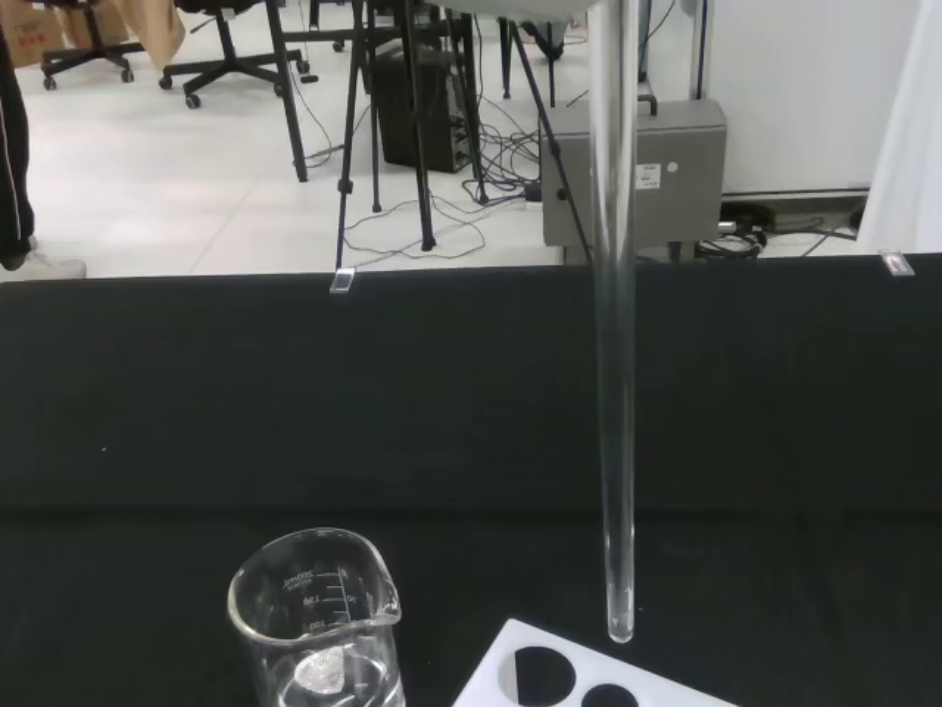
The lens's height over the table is 38 centimeters.
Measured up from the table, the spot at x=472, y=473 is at 0 centimeters.
